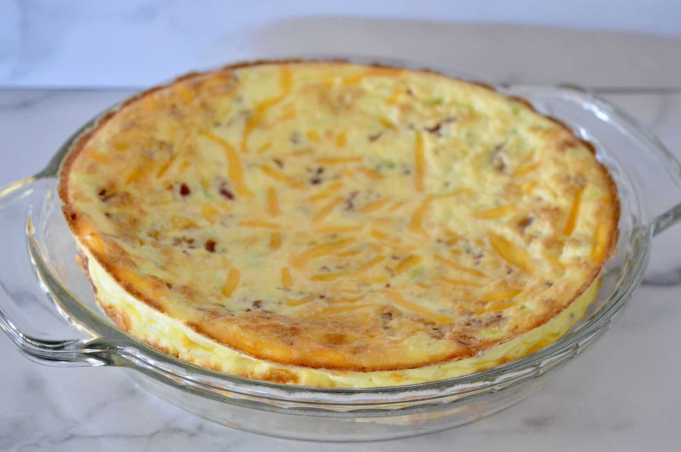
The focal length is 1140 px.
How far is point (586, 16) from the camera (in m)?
0.60
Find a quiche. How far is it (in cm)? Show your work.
Position in the image: (337, 223)
Endpoints: (63, 207), (615, 236)
Size in pixels = sqrt((615 - 63)^2 + (236 - 207)^2) = 553 px
Actual size: about 23.0 cm
Distance = focal length * actual size / size in pixels = 1140 * 23.0 / 553 = 47.4 cm
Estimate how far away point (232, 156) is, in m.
0.52
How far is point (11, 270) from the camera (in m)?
0.44
